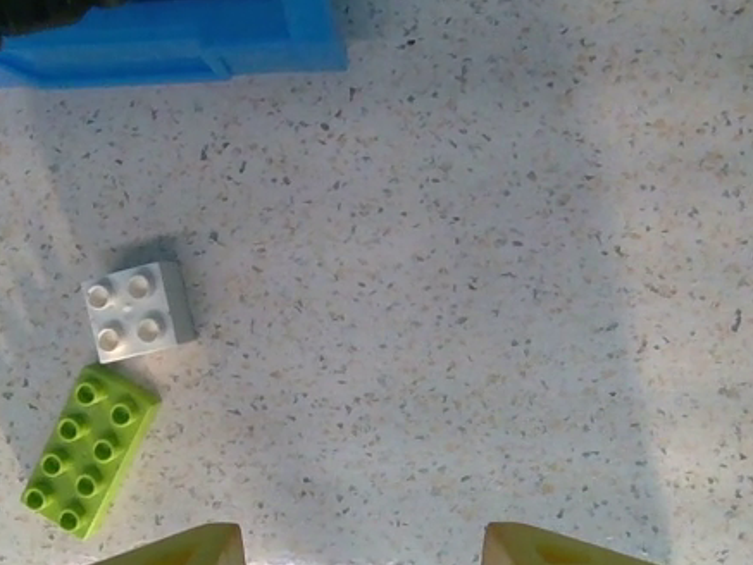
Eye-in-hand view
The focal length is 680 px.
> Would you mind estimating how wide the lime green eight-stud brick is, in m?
The real width of the lime green eight-stud brick is roughly 0.032m.
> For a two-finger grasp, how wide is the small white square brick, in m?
For the small white square brick, the width is 0.035m.
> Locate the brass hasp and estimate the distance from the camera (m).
I can't answer that: there isn't a brass hasp in the photo.
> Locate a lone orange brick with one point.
No lone orange brick in view, so I can't say.
